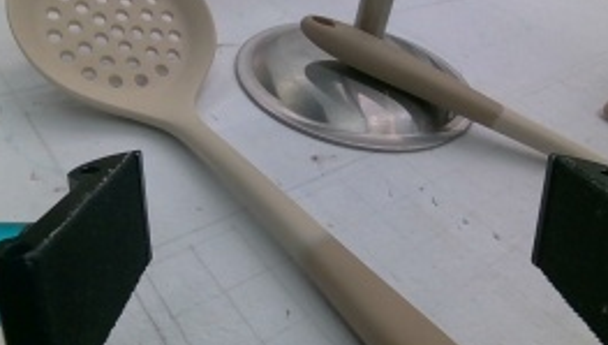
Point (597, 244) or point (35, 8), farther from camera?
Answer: point (35, 8)
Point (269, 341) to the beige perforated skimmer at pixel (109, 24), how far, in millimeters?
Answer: ~186 mm
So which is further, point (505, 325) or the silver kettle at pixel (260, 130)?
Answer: I don't see the silver kettle anywhere in the frame.
